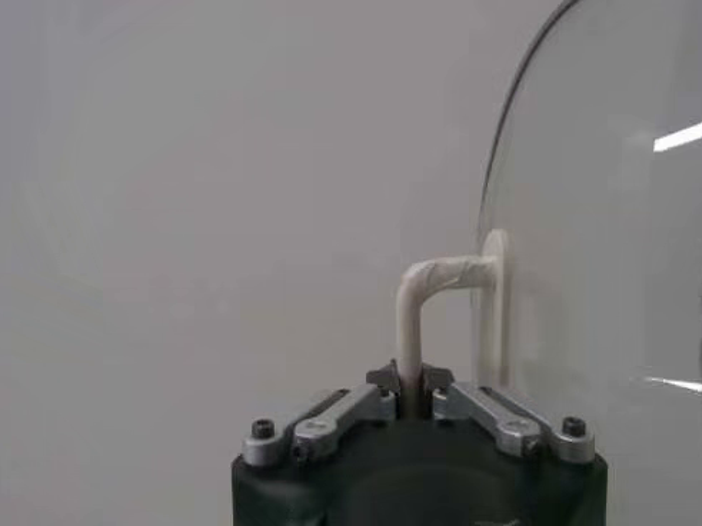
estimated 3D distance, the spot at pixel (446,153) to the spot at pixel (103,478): 57.2 cm.
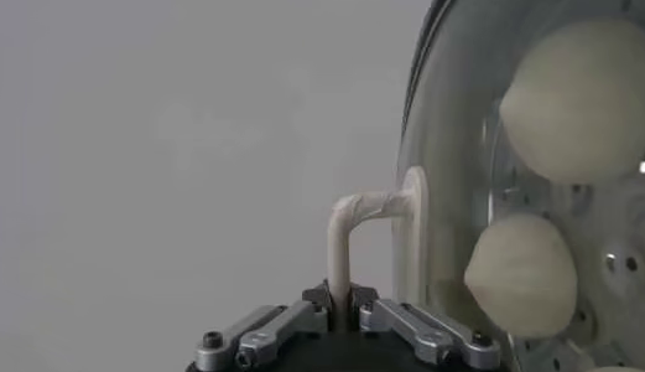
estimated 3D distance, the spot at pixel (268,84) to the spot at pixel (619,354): 48.5 cm.
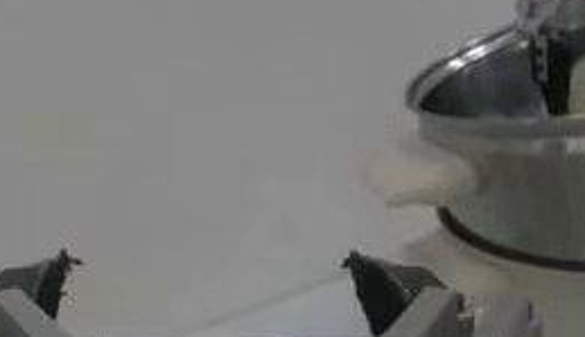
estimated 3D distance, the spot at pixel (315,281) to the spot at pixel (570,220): 40.3 cm.
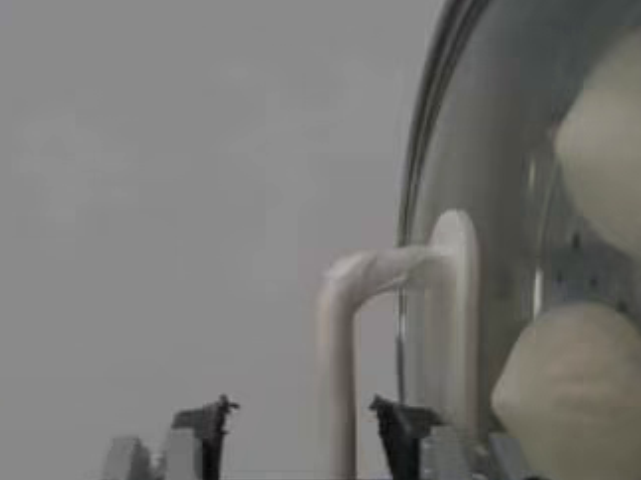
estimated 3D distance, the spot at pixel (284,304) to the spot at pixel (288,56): 22.3 cm.
